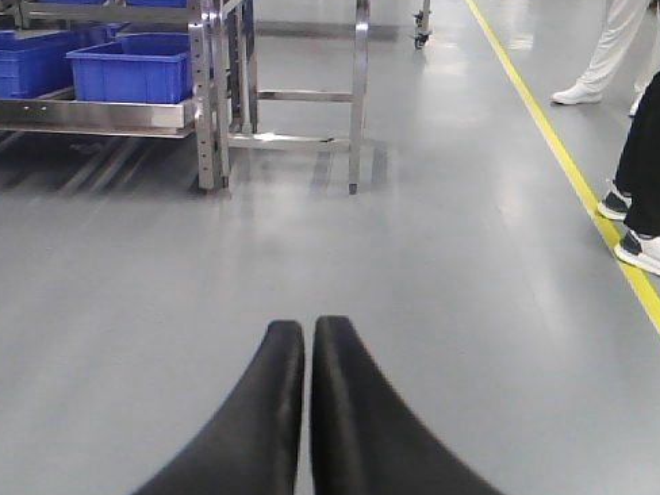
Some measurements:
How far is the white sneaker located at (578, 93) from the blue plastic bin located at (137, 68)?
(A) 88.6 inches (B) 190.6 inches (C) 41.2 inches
A
